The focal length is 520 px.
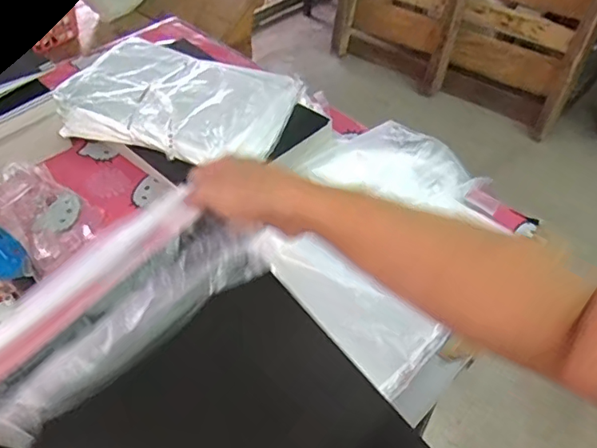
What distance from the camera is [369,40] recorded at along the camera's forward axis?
2.131 m

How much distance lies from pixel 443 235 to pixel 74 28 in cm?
165.2

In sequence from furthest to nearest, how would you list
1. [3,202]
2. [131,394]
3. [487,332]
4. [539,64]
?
[539,64], [3,202], [131,394], [487,332]

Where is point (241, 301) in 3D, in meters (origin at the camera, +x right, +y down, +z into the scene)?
(-0.052, 0.070, 0.477)

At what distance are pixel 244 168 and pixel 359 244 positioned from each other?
0.105 m

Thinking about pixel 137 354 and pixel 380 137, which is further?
pixel 380 137

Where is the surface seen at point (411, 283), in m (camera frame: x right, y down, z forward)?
(0.084, 0.044, 0.390)

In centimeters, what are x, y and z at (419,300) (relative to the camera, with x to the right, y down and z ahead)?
(9.2, 5.8, 39.6)

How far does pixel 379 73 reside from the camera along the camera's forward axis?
218.3 centimetres

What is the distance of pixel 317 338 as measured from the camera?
48.0 cm

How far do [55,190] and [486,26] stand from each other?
166.3 centimetres

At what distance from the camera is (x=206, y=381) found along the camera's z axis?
1.519ft

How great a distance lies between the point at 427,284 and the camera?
1.261 feet

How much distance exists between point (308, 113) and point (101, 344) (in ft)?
1.840

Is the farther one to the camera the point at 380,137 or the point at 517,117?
the point at 517,117

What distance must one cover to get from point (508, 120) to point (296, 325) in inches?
70.31

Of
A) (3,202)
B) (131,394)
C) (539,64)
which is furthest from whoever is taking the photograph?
(539,64)

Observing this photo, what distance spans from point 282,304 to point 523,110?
1.789 metres

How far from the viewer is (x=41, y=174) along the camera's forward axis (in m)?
0.715

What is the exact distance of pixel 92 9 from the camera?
177.0 cm

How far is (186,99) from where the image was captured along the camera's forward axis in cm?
80.6

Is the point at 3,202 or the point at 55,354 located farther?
the point at 3,202

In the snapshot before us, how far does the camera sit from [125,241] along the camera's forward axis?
25.06 inches
